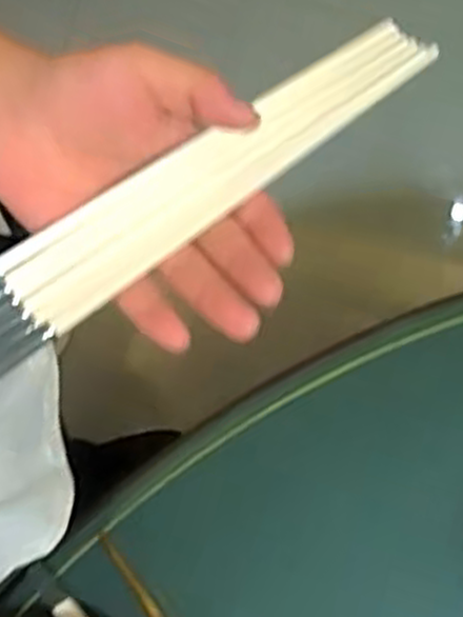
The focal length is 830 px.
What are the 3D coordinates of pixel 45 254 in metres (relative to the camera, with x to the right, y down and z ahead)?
(-0.085, -0.025, 0.383)

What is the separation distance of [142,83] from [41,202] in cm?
7.3

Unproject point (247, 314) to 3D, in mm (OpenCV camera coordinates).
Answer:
(7, 2, 366)

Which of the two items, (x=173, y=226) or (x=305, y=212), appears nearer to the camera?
(x=173, y=226)

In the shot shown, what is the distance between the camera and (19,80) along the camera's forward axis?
0.375 metres

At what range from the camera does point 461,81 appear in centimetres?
180.1

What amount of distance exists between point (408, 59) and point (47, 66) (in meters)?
0.182

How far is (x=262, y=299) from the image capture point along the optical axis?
366mm

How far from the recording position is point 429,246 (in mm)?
1654

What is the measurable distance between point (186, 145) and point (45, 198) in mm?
72

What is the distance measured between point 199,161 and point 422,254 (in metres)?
1.304

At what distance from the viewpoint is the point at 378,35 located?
428 millimetres

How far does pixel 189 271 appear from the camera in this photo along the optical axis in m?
0.390

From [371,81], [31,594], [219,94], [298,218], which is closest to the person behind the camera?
[219,94]

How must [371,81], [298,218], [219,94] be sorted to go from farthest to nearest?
[298,218]
[371,81]
[219,94]

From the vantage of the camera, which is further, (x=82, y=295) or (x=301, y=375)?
(x=301, y=375)

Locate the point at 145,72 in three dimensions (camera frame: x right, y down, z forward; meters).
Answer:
(-0.039, -0.107, 0.371)

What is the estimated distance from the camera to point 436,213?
1.653 meters

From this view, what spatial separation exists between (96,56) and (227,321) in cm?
13.4

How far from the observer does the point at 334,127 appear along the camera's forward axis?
415mm

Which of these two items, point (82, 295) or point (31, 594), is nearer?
point (82, 295)

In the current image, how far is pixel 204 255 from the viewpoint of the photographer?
0.390 metres

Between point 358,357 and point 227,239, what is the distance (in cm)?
33.0
